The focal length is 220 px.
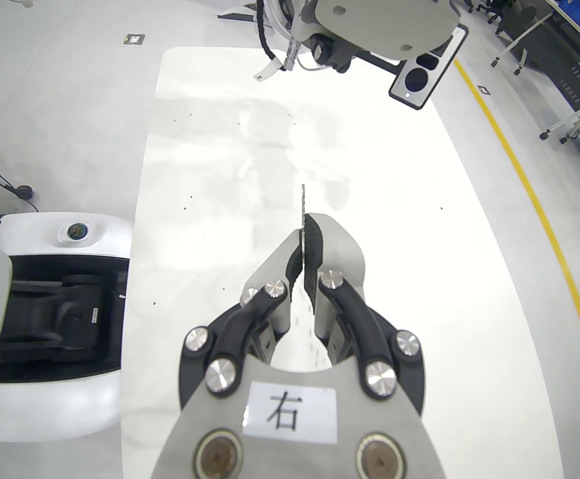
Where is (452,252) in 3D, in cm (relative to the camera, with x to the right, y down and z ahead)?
(27.0, 3.4, 34.7)

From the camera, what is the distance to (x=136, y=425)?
22.6 cm

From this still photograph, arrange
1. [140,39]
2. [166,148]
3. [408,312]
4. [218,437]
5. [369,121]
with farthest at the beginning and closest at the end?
[140,39], [369,121], [166,148], [408,312], [218,437]

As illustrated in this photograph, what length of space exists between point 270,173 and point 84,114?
5.170ft

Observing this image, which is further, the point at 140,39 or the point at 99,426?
the point at 140,39

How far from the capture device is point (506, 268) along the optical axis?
35.0cm

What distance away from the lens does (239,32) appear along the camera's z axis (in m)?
1.637

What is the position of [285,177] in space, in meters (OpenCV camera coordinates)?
(-0.005, -0.090, 0.358)

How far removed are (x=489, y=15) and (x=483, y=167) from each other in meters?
3.887

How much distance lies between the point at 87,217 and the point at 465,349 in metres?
0.958

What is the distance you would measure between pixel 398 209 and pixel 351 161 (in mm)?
117

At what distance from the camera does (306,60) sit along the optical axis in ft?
1.561

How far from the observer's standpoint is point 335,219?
1.117 feet

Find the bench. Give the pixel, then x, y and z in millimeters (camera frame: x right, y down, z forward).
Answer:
(408,226), at (198, -8, 352)

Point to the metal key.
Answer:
[302,199]

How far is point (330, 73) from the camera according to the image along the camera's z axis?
46.8cm

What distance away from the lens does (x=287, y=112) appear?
0.412 meters

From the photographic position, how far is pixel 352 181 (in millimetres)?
370

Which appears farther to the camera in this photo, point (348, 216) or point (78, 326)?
point (78, 326)
